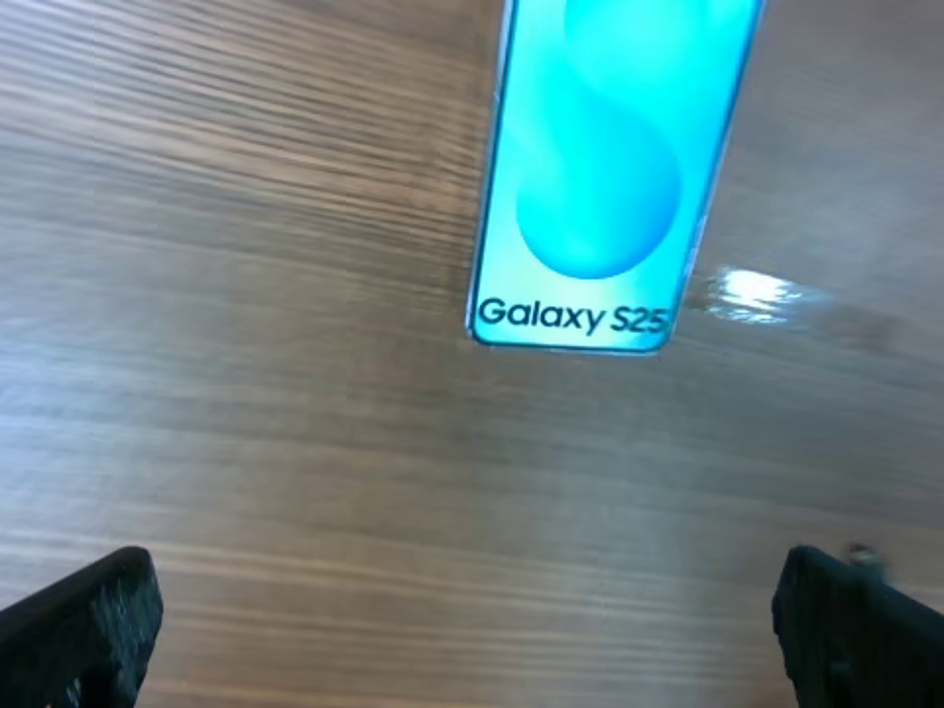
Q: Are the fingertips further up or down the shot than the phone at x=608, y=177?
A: Down.
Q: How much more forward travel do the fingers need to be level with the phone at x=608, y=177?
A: 12.3 centimetres.
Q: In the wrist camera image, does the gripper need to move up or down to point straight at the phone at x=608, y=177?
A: Up.
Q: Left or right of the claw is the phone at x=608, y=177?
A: Right.
